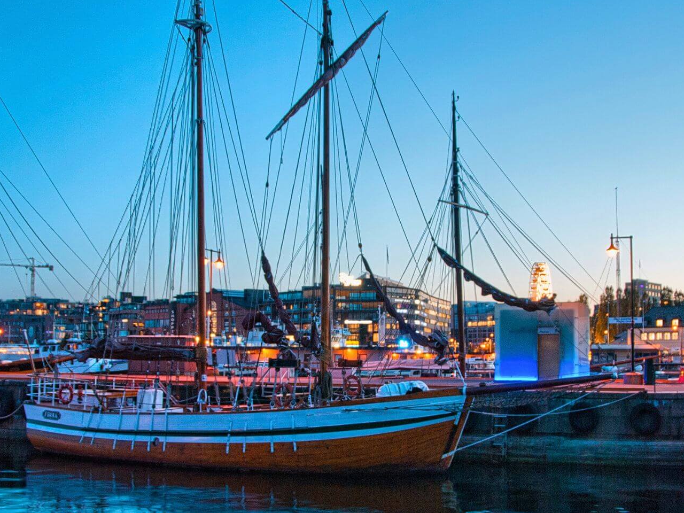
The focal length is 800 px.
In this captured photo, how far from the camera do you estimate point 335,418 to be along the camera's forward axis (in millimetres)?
24294

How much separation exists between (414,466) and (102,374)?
24.6 meters

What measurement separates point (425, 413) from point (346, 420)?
2434 mm

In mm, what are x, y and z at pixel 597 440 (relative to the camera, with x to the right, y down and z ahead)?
(9093, 6548, 28074)

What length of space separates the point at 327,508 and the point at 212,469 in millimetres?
7536

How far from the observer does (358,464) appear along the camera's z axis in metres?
24.5

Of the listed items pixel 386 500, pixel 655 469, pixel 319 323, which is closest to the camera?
pixel 386 500

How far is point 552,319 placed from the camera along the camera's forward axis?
3275cm

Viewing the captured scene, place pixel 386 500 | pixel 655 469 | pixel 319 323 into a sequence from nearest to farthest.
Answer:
pixel 386 500 < pixel 655 469 < pixel 319 323

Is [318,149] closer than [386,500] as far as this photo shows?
No

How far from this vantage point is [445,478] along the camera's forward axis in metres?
25.1

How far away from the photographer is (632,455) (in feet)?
89.8

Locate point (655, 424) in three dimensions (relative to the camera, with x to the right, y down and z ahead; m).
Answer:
(10.98, 5.88, 27.61)

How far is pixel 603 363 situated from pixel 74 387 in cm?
2778

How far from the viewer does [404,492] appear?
2244cm

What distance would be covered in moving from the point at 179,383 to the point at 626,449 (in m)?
18.5

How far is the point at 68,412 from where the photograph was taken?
99.7 ft

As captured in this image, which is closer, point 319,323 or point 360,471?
point 360,471

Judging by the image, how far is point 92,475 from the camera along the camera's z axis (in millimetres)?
26479

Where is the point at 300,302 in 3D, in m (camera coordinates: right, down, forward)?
(-2.29, 2.57, 44.08)

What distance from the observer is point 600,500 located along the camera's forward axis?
21.5 meters

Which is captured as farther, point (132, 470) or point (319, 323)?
point (319, 323)

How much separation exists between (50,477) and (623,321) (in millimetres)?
34483
